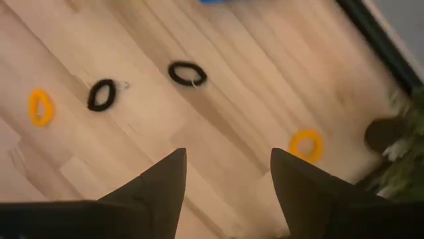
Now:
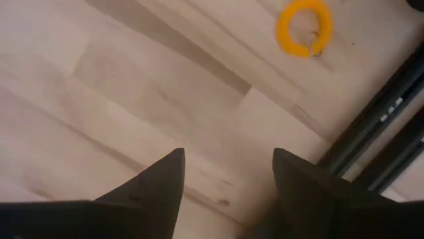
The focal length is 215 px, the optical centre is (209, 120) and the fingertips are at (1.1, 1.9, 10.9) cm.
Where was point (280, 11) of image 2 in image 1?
[294, 135]
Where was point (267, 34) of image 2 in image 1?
[284, 145]
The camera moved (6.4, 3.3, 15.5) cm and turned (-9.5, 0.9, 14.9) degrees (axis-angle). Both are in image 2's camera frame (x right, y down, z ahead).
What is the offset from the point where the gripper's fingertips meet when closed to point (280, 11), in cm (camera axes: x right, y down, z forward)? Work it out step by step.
Match in image 1: (294, 135)
Lens distortion: small
Corrected for the turn = (294, 135) rotated by (9.5, -0.9, -14.9) degrees = (287, 78)
Parallax in y = 78 - 11 = 67 px
Pixels from centre = 78 - 120 = -42 px
Depth = (focal length · move down - pixels from centre · move ahead) / parallax = (215 · 3.3 - (-42) · 15.5) / 67 = (709.5 - (-651)) / 67 = 1360.5 / 67 = 20.3 cm
Right of the camera = (x - centre x) · depth / focal length = (280 - 209) · 20.3 / 215 = 6.7 cm
Down from the camera = (y - centre y) · depth / focal length = (11 - 120) · 20.3 / 215 = -10.3 cm
From the fingertips = (right, down, depth) - fingertips = (6.7, -10.3, 20.3) - (1.1, 1.9, 10.9) = (5.6, -12.2, 9.4) cm
Between the fingers? no
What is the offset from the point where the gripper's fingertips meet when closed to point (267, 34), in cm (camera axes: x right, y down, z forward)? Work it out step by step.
Match in image 1: (284, 145)
Lens distortion: small
Corrected for the turn = (284, 145) rotated by (9.5, -0.9, -14.9) degrees = (280, 90)
Parallax in y = 90 - 34 = 56 px
Pixels from centre = 90 - 120 = -30 px
Depth = (focal length · move down - pixels from centre · move ahead) / parallax = (215 · 3.3 - (-30) · 15.5) / 56 = (709.5 - (-465)) / 56 = 1174.5 / 56 = 21.0 cm
Right of the camera = (x - centre x) · depth / focal length = (267 - 209) · 21.0 / 215 = 5.7 cm
Down from the camera = (y - centre y) · depth / focal length = (34 - 120) · 21.0 / 215 = -8.4 cm
From the fingertips = (right, down, depth) - fingertips = (5.7, -8.4, 21.0) - (1.1, 1.9, 10.9) = (4.6, -10.3, 10.1) cm
Between the fingers? no
